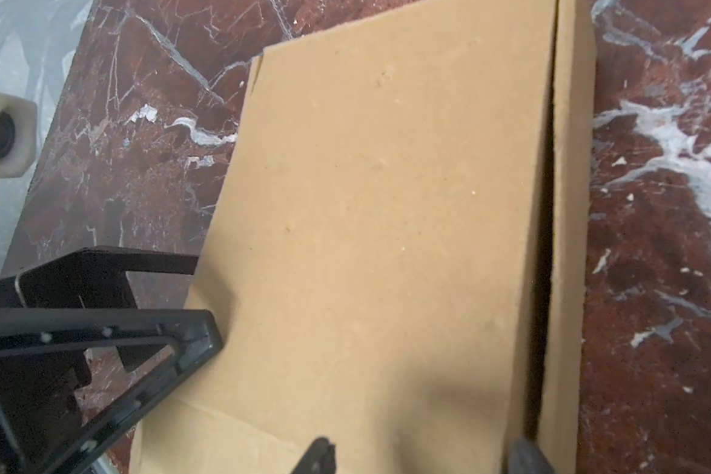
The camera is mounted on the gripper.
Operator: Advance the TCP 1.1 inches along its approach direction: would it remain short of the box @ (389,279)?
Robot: Yep.
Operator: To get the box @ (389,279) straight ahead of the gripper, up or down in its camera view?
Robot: up
